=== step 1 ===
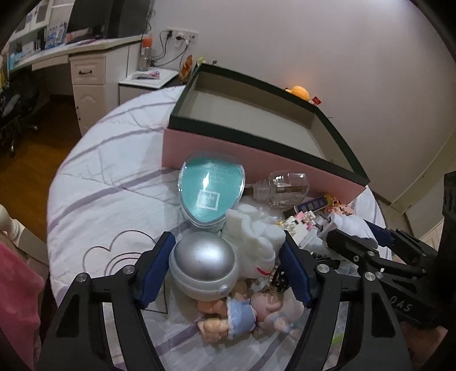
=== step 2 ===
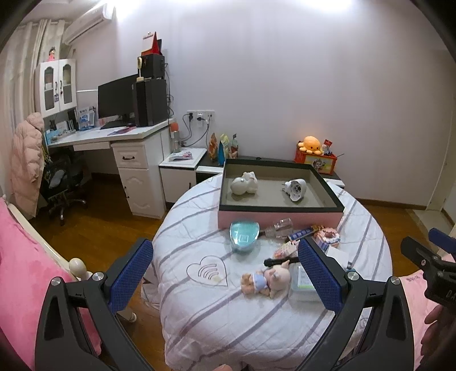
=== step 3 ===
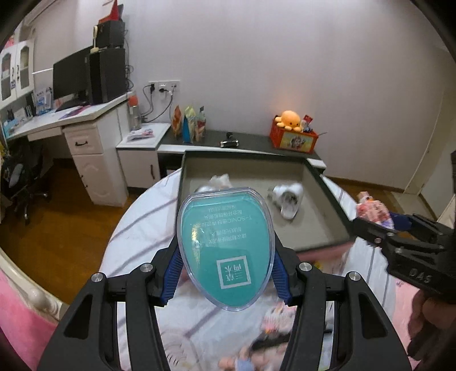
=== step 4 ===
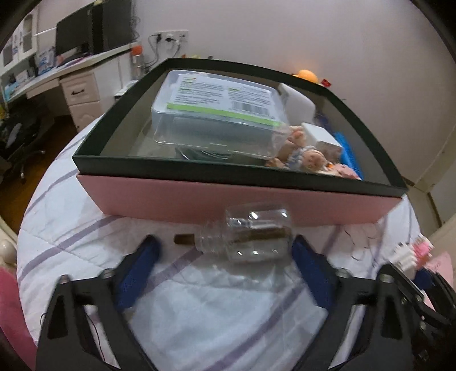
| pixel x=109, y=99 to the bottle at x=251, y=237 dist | 1.14 m |
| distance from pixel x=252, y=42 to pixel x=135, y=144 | 1.18 m |
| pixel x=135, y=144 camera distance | 0.16 m |
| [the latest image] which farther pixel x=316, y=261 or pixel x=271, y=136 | Pixel x=271, y=136 |
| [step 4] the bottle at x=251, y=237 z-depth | 0.10 m |
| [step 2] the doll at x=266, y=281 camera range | 0.23 m |
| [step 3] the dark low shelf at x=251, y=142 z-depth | 1.24 m |
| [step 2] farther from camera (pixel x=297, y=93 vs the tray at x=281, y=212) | Pixel x=297, y=93 |
